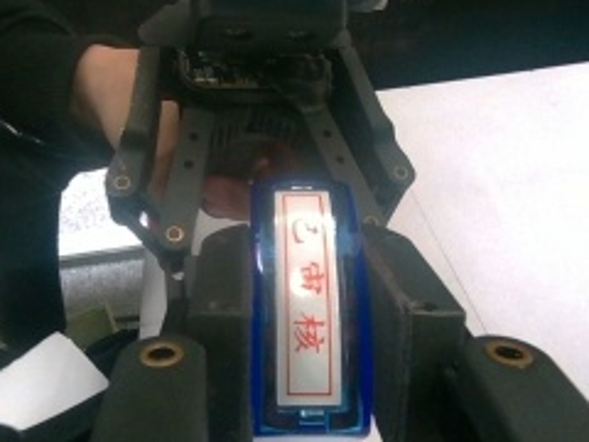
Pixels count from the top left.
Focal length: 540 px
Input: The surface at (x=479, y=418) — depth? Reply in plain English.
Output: The camera is 64 millimeters from the surface at (x=479, y=418).
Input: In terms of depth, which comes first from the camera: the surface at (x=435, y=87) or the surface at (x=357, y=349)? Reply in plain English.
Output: the surface at (x=357, y=349)
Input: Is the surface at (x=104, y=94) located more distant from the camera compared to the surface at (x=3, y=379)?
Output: Nope.
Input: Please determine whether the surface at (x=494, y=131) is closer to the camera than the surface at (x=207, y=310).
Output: Nope.
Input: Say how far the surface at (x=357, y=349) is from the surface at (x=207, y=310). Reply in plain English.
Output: 29 millimeters or so.
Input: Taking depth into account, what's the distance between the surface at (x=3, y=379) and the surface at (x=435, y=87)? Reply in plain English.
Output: Close to 437 millimeters.
